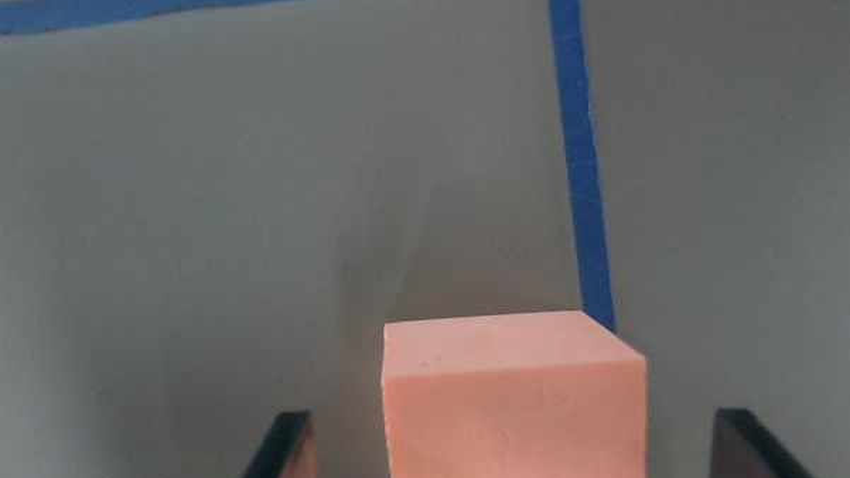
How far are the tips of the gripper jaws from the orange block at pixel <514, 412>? 0.010 m
